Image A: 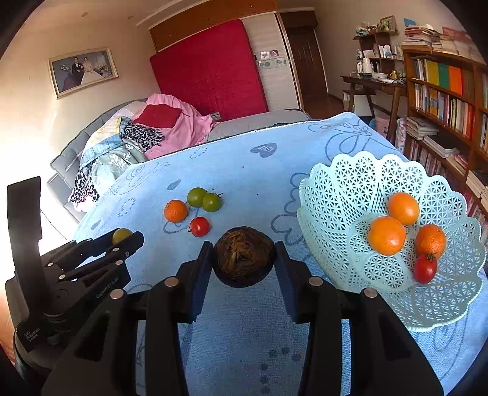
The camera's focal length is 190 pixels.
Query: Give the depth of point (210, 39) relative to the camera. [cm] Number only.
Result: 220.5
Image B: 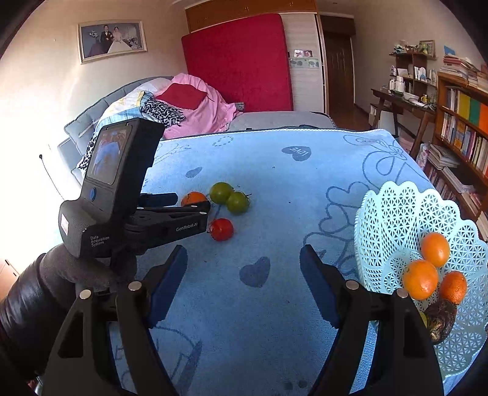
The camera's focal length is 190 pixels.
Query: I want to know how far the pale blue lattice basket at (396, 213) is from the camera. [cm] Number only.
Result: 16.3
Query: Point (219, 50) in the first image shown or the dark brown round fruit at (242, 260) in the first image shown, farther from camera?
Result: point (219, 50) in the first image shown
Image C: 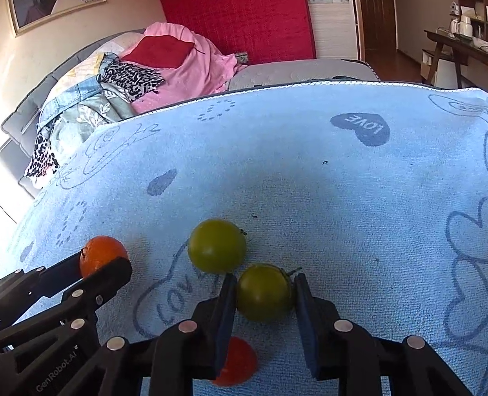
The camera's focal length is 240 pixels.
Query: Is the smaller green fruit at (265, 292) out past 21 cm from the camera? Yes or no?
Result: no
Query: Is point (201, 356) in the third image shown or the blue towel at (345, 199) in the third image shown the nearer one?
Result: point (201, 356) in the third image shown
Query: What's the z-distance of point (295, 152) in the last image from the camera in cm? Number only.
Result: 21.9
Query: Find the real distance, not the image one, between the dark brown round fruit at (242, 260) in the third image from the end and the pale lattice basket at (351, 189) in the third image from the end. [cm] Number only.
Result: 17.3
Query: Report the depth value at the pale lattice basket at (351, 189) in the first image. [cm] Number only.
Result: 20.2
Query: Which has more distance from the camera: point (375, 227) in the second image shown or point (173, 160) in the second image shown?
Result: point (173, 160) in the second image shown
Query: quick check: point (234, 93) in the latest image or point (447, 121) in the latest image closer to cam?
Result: point (447, 121) in the latest image
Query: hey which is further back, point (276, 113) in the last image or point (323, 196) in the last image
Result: point (276, 113) in the last image
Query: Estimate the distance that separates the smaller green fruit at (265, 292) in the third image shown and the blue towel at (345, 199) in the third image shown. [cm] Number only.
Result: 9.8
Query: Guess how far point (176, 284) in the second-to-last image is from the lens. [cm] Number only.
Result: 9.2
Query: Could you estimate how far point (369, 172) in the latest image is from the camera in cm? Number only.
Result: 17.6
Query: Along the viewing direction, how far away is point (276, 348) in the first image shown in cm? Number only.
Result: 12.1
